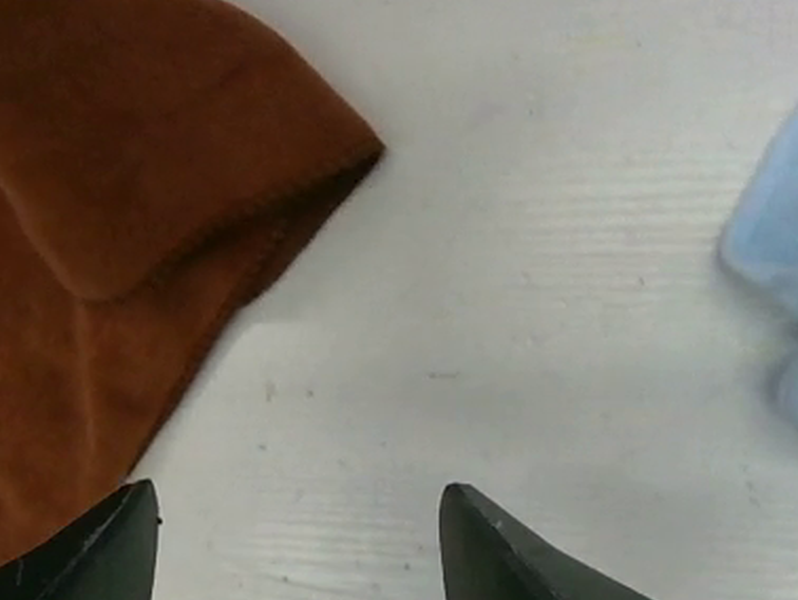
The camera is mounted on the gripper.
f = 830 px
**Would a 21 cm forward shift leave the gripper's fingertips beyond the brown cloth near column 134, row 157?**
yes

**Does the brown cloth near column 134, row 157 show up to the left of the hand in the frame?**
yes

